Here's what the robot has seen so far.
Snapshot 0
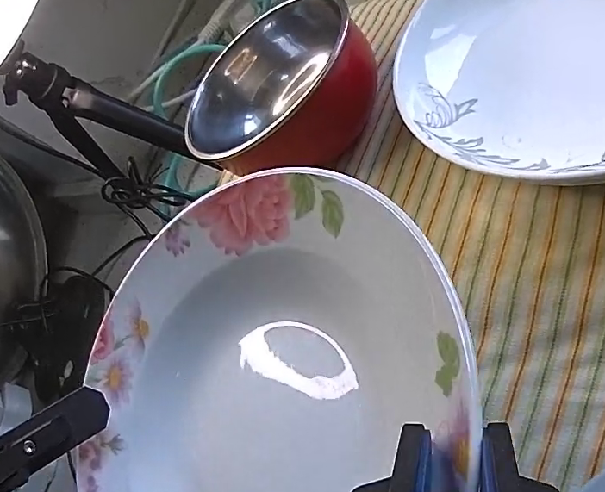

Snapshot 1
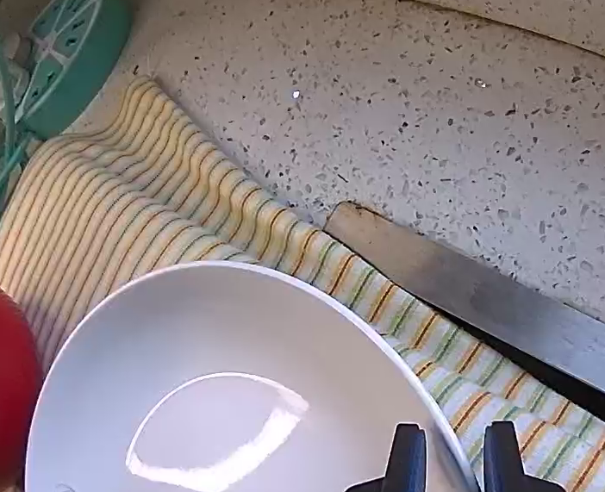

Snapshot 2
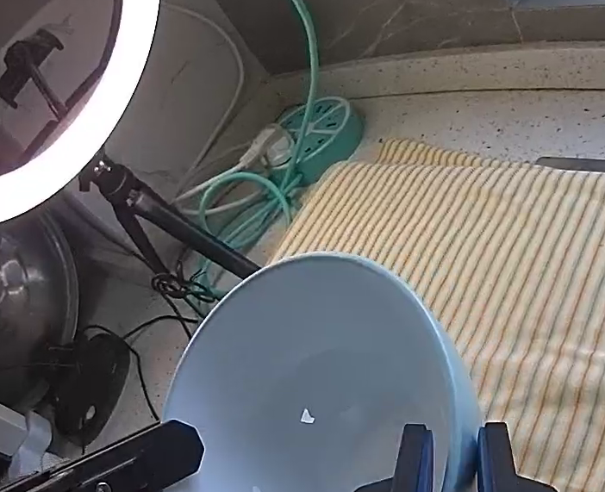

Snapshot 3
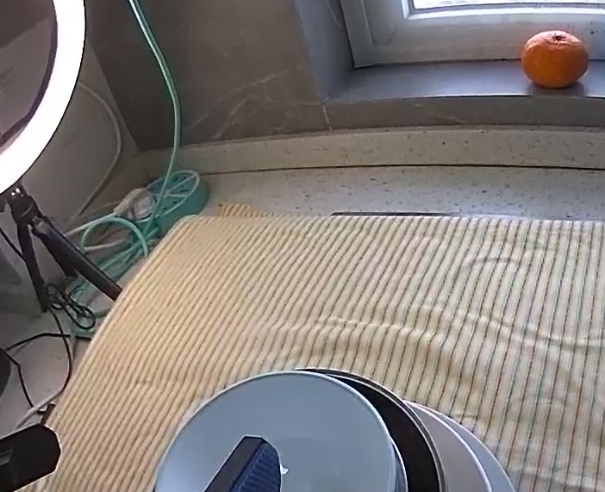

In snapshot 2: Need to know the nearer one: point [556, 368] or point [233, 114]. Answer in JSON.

{"value": "point [556, 368]"}

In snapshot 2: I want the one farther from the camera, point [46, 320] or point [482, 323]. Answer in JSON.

{"value": "point [46, 320]"}

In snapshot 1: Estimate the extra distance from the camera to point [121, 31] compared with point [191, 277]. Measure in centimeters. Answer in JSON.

{"value_cm": 15.8}

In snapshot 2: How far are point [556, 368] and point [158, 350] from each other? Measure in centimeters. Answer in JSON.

{"value_cm": 40.8}

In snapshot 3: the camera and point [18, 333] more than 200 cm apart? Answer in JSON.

{"value": false}

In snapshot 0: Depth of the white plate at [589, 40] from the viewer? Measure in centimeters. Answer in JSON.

{"value_cm": 21.4}

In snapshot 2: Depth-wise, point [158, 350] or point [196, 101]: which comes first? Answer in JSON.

{"value": "point [158, 350]"}

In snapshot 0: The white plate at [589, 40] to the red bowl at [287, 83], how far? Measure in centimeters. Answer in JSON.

{"value_cm": 16.7}

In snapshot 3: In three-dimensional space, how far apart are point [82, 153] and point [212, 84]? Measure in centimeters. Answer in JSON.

{"value_cm": 22.7}

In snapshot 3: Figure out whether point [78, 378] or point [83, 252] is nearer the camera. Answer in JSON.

{"value": "point [78, 378]"}

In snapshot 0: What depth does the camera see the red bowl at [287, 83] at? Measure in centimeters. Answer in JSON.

{"value_cm": 30.3}

